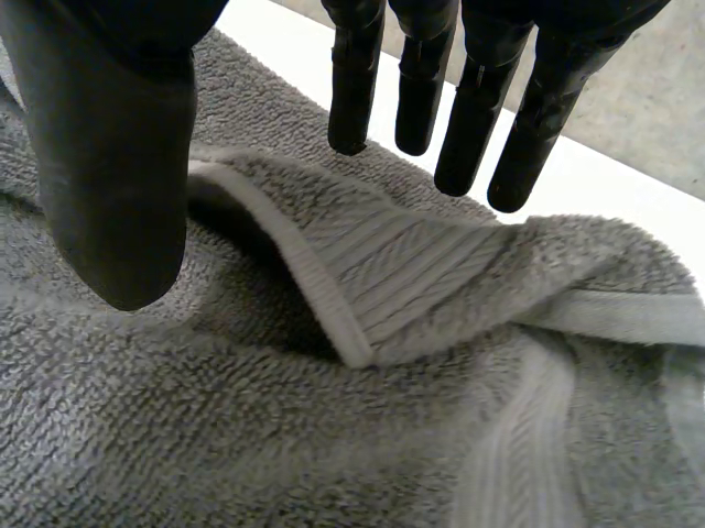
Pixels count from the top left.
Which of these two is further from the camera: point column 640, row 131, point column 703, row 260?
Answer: Point column 640, row 131
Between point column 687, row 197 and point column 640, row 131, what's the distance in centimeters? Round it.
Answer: 10 centimeters
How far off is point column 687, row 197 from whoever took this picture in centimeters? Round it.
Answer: 56 centimeters
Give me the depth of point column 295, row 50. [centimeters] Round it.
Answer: 60 centimeters
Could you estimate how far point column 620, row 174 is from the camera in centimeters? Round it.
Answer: 56 centimeters
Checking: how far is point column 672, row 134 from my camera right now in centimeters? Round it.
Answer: 56 centimeters
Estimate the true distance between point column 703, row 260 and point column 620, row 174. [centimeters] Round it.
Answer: 19 centimeters
